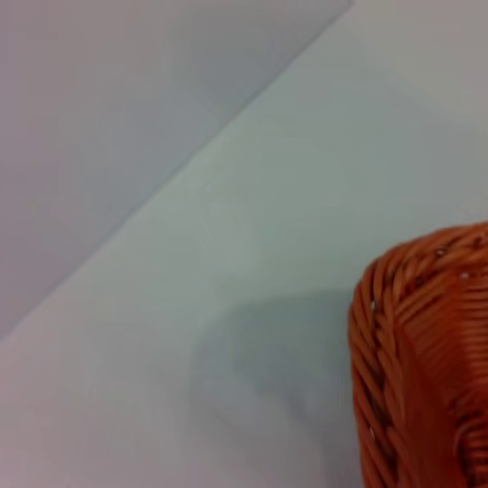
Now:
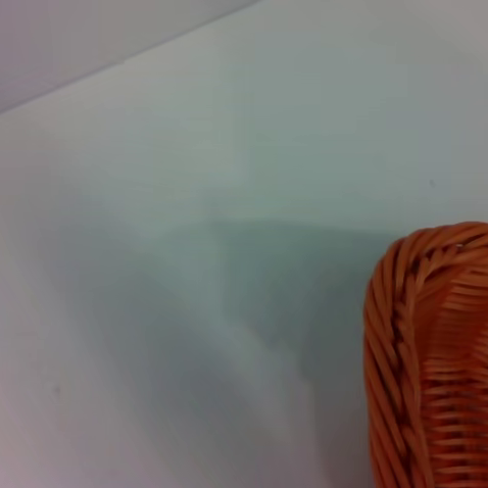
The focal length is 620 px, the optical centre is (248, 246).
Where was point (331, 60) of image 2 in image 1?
[316, 154]
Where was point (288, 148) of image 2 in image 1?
[299, 251]
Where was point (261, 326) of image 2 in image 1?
[325, 444]
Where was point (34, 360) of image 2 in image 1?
out of view
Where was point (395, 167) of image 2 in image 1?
[412, 233]
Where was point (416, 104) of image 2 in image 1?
[412, 164]
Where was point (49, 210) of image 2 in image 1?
[92, 392]
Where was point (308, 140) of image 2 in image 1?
[317, 237]
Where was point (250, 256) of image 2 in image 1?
[293, 373]
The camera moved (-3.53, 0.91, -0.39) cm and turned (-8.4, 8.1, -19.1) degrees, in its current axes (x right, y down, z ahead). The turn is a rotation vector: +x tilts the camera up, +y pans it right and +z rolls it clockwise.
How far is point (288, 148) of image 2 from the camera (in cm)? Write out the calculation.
Same point in image 1: (299, 251)
Lens distortion: small
Corrected for the turn = (299, 251) rotated by (8.4, -8.1, 19.1) degrees = (223, 163)
Parallax in x = 223 − 288 = -65 px
Pixels from centre = 223 − 248 = -25 px
Depth = (focal length × move right − pixels from centre × move ahead) / parallax = (620 × (-3.53) − (-25) × (-0.39)) / (-65) = (-2188.6 − 9.75) / (-65) = -2198.35 / (-65) = 33.8 cm
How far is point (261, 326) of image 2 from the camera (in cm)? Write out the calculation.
Same point in image 1: (325, 444)
Lens distortion: small
Corrected for the turn = (325, 444) rotated by (8.4, -8.1, 19.1) degrees = (186, 348)
Parallax in x = 186 − 261 = -75 px
Pixels from centre = 186 − 248 = -62 px
Depth = (focal length × move right − pixels from centre × move ahead) / parallax = (620 × (-3.53) − (-62) × (-0.39)) / (-75) = (-2188.6 − 24.18) / (-75) = -2212.78 / (-75) = 29.5 cm
